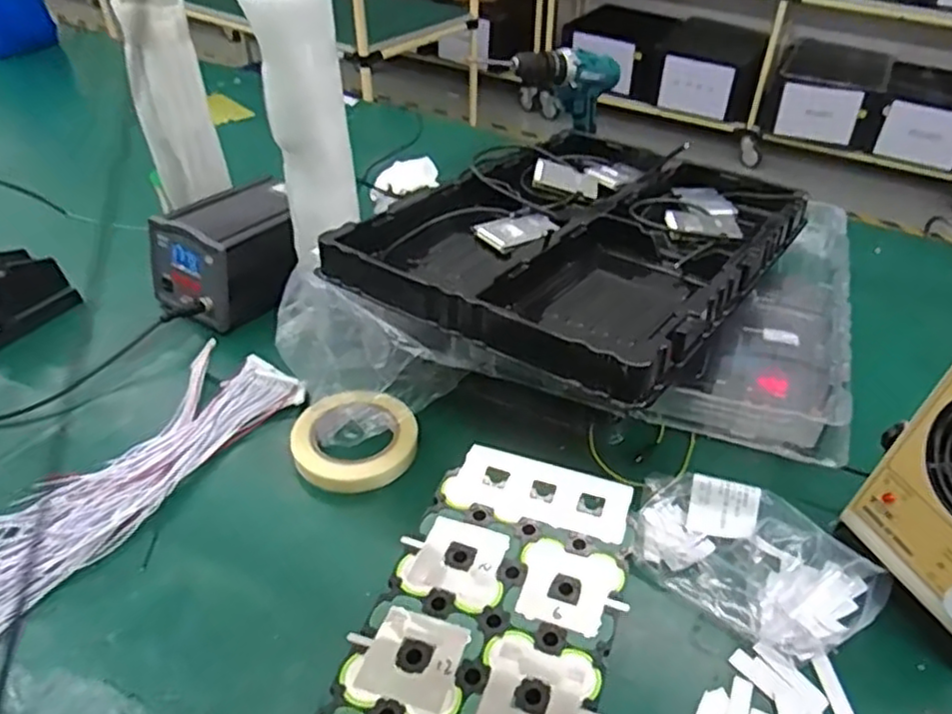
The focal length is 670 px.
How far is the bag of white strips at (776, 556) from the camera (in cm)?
58.5
